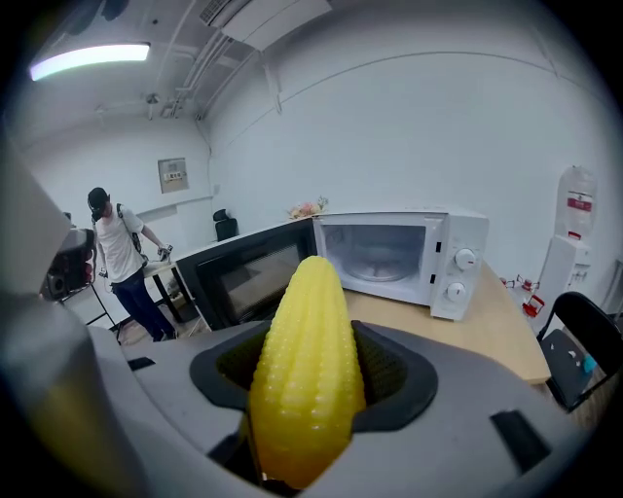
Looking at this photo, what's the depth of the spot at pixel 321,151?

The spot at pixel 321,151 has a depth from the camera of 109.8 centimetres.

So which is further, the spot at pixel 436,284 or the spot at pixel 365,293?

From the camera's viewpoint, the farther of the spot at pixel 436,284 and the spot at pixel 365,293 is the spot at pixel 365,293.

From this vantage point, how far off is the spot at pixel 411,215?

The spot at pixel 411,215 is at a depth of 27.2 centimetres.

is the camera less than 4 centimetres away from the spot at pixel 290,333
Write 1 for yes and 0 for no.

0

